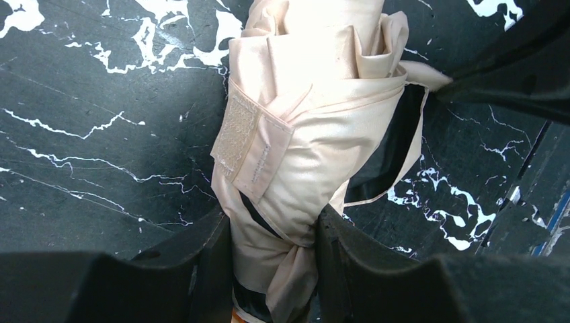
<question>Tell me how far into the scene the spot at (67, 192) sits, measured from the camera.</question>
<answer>about 131 millimeters</answer>
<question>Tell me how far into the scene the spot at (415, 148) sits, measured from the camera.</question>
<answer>about 167 millimeters</answer>
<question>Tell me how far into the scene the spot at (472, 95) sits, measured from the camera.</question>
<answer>about 151 millimeters</answer>
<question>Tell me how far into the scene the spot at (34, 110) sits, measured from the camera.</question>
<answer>about 122 millimeters</answer>
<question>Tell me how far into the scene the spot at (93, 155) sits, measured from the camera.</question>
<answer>about 132 millimeters</answer>
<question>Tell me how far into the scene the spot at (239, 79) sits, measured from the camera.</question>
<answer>about 105 millimeters</answer>
